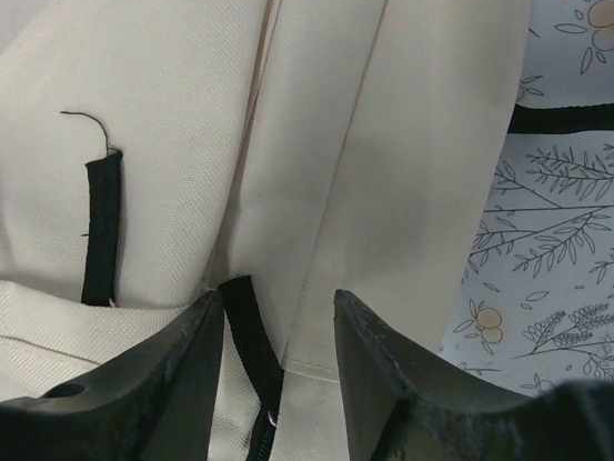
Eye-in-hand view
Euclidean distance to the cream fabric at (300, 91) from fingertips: 7 cm
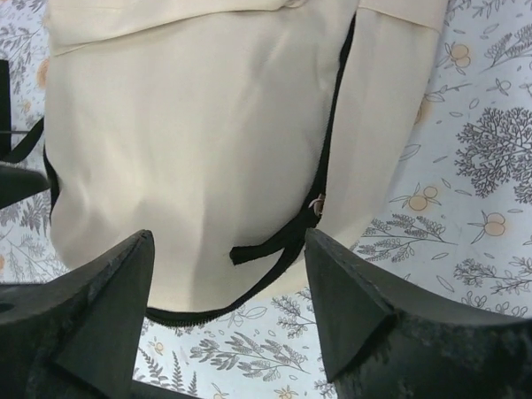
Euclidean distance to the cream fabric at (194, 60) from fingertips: 11 cm
